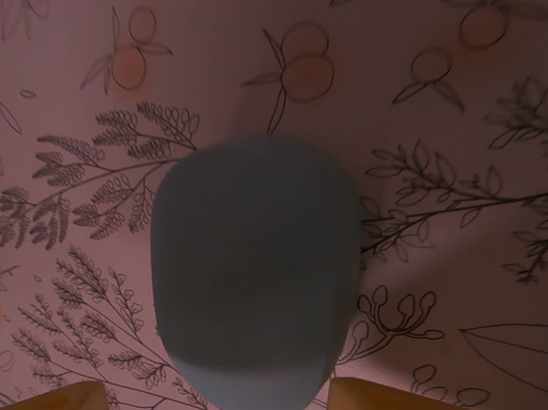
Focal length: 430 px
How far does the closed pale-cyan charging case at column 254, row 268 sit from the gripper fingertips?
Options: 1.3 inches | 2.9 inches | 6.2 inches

1.3 inches

